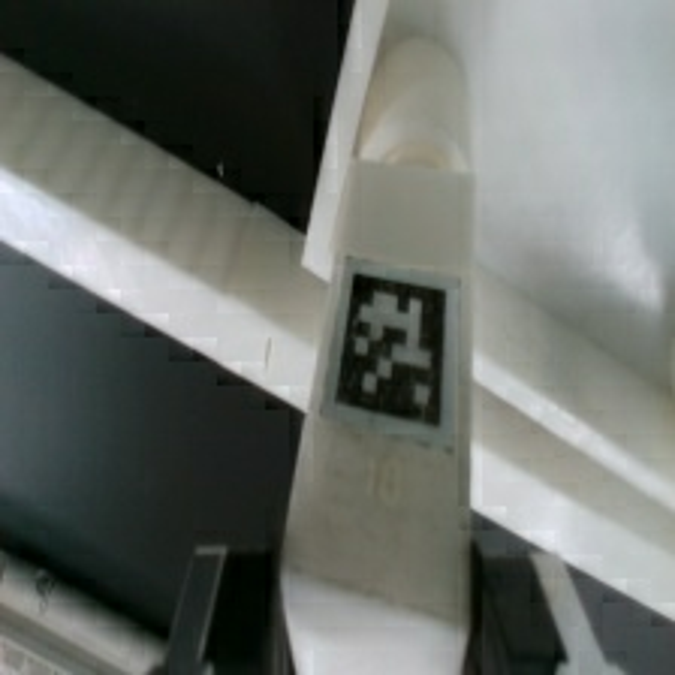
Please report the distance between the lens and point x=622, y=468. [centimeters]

16.6 cm.

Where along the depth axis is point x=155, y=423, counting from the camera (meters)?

0.245 m.

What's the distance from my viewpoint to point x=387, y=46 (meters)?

0.139 m.

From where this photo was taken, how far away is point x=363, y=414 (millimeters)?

80 mm.

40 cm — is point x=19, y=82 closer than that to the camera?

Yes.

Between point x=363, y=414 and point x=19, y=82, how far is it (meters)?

0.153 m.

